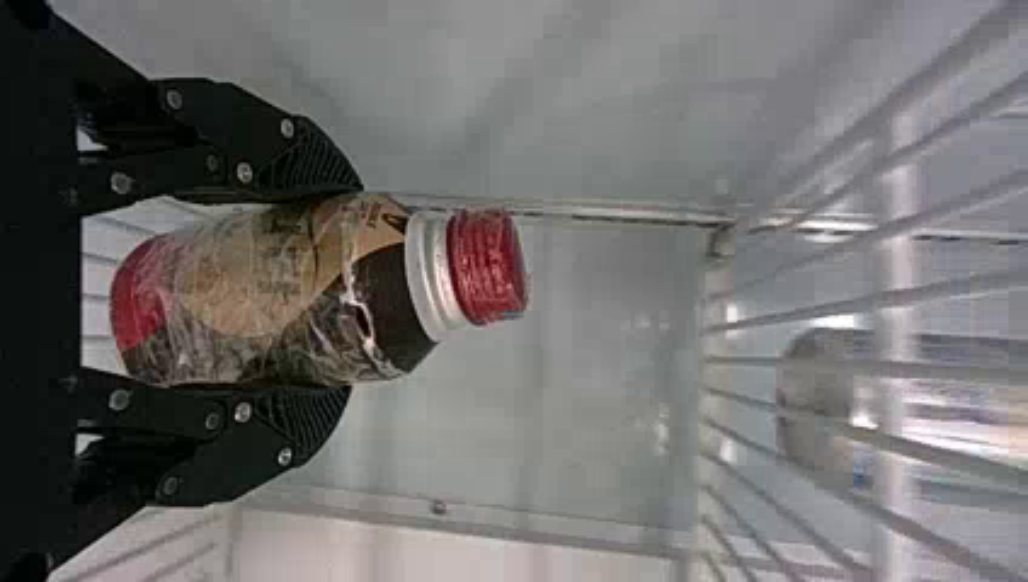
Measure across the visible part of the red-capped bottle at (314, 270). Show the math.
Physical size: about 5.0 cm
Edge pixels: (308, 204), (327, 385)
Size in the image = sqrt((327 - 308)^2 + (385 - 204)^2) = 182 px
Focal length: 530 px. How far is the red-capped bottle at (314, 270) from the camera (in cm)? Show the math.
Depth = focal length * physical size / size in the image = 530 * 5.0 / 182 = 14.6 cm
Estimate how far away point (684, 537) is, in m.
0.307
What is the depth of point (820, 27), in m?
0.124
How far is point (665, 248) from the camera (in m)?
0.314
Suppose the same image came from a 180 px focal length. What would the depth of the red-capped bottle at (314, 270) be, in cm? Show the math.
Depth = focal length * physical size / size in the image = 180 * 5.0 / 182 = 4.9 cm
